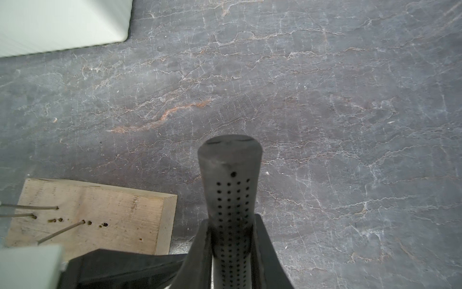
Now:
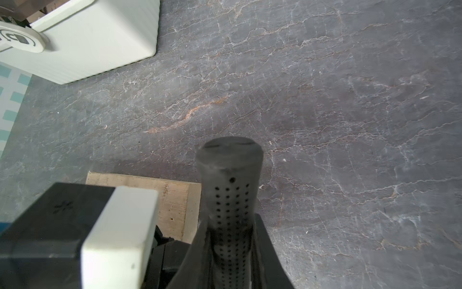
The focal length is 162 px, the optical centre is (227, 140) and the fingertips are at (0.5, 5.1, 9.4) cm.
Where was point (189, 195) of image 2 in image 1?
[163, 211]
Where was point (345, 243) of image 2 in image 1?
[321, 258]
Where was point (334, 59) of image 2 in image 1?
[318, 76]
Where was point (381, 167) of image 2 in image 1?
[354, 184]
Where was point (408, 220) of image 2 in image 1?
[374, 235]
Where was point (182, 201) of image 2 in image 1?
[155, 218]
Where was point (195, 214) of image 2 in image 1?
[169, 231]
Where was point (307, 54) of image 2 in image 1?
[293, 66]
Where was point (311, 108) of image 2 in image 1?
[295, 121]
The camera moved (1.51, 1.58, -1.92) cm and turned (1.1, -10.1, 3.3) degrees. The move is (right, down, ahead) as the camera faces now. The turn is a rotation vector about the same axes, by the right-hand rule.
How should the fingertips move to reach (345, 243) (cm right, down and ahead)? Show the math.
Match in image 1: (321, 258)
Lens distortion: small
Without the rotation = (321, 258) rotated by (-1.1, 10.1, -3.3) degrees = (374, 272)
Shift in x = 374 - 345 = 29 px
Pixels from centre = 374 - 227 = 147 px
Depth = (focal length * move right - pixels from centre * move ahead) / shift = (162 * 1.51 - 147 * (-1.92)) / 29 = (244.62 - (-282.24)) / 29 = 526.86 / 29 = 18.2 cm
Right of the camera ~ 13.4 cm
Down from the camera ~ 10.9 cm
From the fingertips = (right, down, depth) - fingertips = (13.4, 10.9, 18.2) - (0.5, 5.1, 9.4) = (12.9, 5.8, 8.8) cm
Between the fingers? no
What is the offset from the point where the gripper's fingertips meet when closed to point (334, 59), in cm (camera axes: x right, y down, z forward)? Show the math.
Match in image 1: (318, 76)
Lens distortion: small
Without the rotation = (318, 76) rotated by (-1.1, 10.1, -3.3) degrees = (355, 65)
Shift in x = 355 - 334 = 21 px
Pixels from centre = 355 - 227 = 128 px
Depth = (focal length * move right - pixels from centre * move ahead) / shift = (162 * 1.51 - 128 * (-1.92)) / 21 = (244.62 - (-245.76)) / 21 = 490.38 / 21 = 23.4 cm
Right of the camera ~ 15.6 cm
Down from the camera ~ -10.9 cm
From the fingertips = (right, down, depth) - fingertips = (15.6, -10.9, 23.4) - (0.5, 5.1, 9.4) = (15.1, -16.0, 14.0) cm
Between the fingers? no
